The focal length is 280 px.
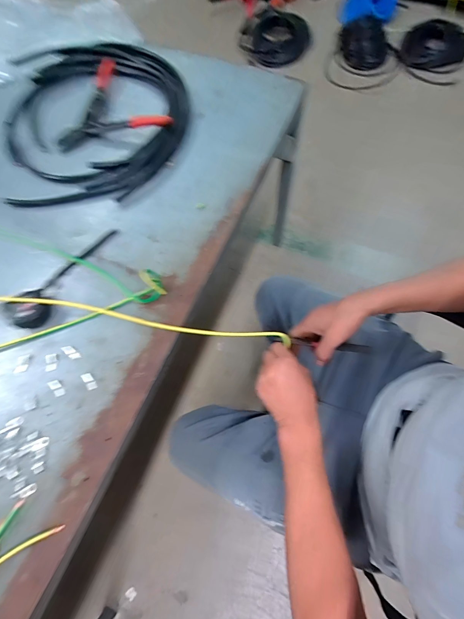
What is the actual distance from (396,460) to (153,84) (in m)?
0.910

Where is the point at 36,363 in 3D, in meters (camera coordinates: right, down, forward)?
(-0.320, 0.092, 0.493)

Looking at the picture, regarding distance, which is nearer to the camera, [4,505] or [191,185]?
[4,505]

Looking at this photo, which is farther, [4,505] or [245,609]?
[245,609]

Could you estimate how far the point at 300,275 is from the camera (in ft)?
3.967

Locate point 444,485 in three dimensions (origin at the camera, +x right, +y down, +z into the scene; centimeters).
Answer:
(21.8, 17.9, 25.6)

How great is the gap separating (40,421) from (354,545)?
20.44 inches

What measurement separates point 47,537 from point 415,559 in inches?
18.06

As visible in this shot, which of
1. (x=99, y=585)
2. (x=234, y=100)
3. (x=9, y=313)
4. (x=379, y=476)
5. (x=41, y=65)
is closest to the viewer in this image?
(x=379, y=476)

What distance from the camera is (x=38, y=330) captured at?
513mm

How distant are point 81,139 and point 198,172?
0.284 metres

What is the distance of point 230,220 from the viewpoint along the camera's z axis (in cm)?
55.5

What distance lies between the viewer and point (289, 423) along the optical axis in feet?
1.275

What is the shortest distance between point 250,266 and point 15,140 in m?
0.794

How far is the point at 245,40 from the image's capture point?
174.2 centimetres

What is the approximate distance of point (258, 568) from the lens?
0.844 meters

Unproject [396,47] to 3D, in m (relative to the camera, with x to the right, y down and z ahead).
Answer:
(0.951, -1.490, 1.556)

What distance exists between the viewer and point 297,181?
124.2 centimetres

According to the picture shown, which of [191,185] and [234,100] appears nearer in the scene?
[191,185]

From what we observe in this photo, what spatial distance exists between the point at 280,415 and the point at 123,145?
0.678 m

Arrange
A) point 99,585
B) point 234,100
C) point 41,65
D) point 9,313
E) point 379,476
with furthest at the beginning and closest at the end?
point 99,585 → point 41,65 → point 234,100 → point 9,313 → point 379,476

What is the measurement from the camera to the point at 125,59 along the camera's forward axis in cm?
72.6

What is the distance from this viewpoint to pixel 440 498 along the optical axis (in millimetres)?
252
